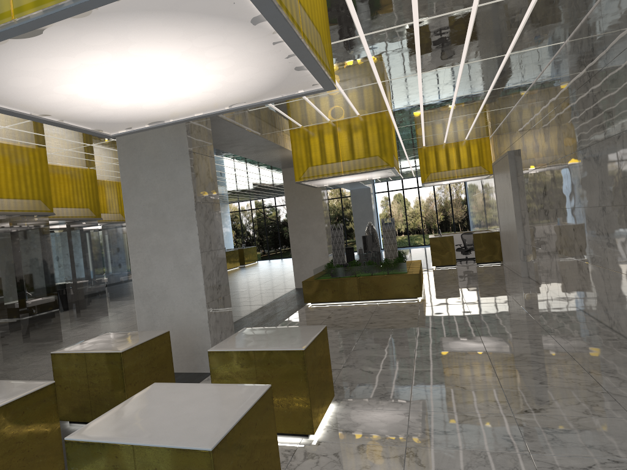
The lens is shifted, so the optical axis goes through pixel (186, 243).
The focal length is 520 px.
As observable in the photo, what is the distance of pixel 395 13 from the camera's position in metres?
8.45

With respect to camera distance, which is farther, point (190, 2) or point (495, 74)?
point (495, 74)

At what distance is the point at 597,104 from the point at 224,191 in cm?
2874

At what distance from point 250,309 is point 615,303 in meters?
10.4

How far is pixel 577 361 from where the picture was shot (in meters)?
8.38

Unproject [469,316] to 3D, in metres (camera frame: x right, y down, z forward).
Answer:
(6.96, 1.82, 12.87)

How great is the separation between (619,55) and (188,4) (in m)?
8.52

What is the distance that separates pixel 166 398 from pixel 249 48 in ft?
10.6

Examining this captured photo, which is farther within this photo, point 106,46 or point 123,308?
point 123,308

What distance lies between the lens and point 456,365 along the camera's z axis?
29.2 feet

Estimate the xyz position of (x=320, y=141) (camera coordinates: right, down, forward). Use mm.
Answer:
(4330, -3265, 16836)

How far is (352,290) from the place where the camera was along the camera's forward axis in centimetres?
1698

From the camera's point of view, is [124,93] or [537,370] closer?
[124,93]

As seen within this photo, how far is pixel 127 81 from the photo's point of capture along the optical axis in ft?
15.9

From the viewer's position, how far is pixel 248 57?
4571 millimetres

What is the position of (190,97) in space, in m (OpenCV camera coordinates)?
(0.05, -1.57, 5.65)

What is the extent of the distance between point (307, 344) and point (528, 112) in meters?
13.4

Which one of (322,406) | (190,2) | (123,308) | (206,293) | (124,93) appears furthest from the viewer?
(123,308)

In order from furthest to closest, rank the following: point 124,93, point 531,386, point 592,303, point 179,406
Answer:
point 592,303 > point 531,386 > point 124,93 > point 179,406

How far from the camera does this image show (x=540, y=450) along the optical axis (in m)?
5.53

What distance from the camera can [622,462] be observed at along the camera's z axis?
5.07m

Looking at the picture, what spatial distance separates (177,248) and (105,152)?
27.1 feet

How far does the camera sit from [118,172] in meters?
22.5
